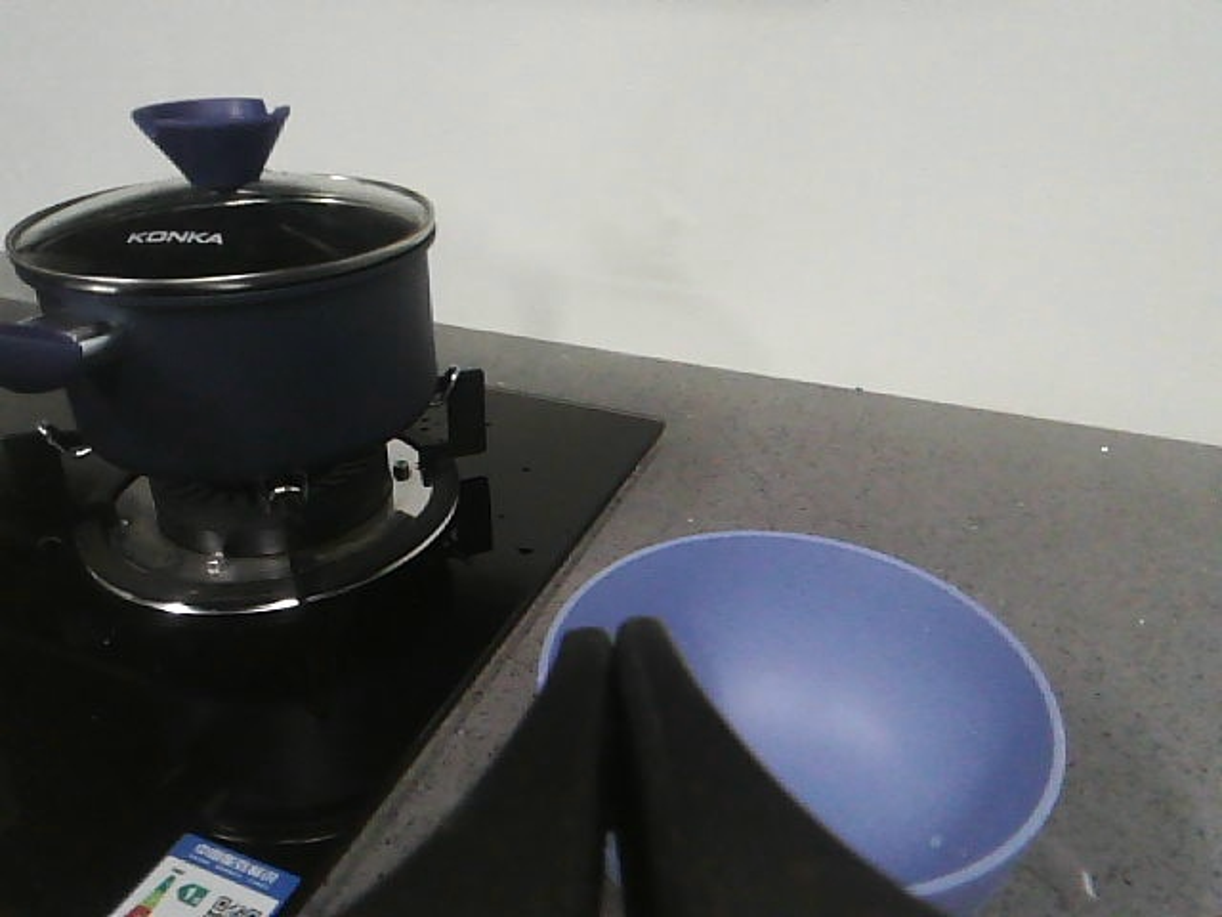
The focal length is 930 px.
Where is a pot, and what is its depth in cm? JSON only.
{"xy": [231, 329], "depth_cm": 34.6}
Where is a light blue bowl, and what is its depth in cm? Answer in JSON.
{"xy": [902, 715], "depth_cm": 32.1}
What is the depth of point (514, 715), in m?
0.362
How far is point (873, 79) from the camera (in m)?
0.554
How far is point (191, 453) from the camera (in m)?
0.372
